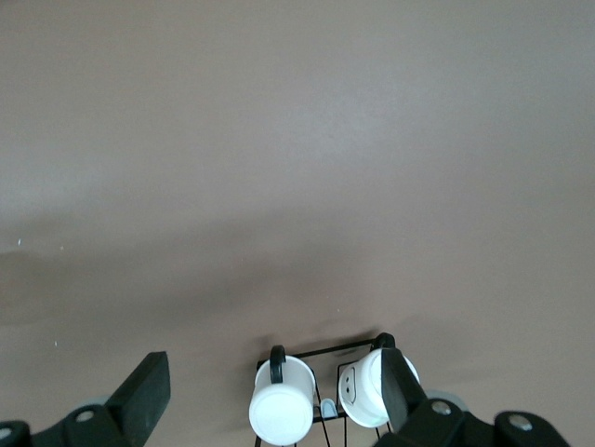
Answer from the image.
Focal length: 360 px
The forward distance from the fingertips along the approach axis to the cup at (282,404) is 291 millimeters.
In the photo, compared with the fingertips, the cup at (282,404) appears lower.
